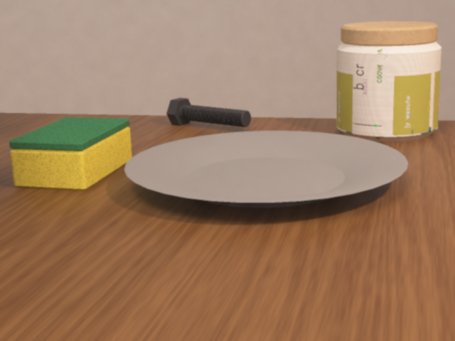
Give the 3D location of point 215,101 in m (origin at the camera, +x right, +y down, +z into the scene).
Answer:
(-0.055, -0.302, 3.252)

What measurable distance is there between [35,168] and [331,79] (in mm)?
2843

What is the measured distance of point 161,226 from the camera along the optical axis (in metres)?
0.44

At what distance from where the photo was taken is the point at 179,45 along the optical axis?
125.01 inches

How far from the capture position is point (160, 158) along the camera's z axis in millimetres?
545

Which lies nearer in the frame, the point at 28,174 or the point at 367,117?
the point at 28,174

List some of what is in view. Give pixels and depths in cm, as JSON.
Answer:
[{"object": "bolt", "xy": [205, 114], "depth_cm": 69.8}, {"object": "plate", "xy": [266, 168], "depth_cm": 54.2}]

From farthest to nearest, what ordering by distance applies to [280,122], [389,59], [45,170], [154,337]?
[280,122]
[389,59]
[45,170]
[154,337]

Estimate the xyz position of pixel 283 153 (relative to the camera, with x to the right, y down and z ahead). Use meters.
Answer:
(0.043, -0.014, 0.575)

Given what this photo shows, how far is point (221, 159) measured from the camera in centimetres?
56.6

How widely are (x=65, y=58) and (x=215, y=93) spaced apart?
0.66m

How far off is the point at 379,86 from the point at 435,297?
12.10 inches

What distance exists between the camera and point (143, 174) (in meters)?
0.50

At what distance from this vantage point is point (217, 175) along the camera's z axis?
20.75 inches

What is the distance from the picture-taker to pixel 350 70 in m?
0.62

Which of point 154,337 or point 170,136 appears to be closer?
point 154,337

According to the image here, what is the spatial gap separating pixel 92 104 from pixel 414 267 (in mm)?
2945

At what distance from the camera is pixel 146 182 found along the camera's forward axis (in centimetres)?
47.6
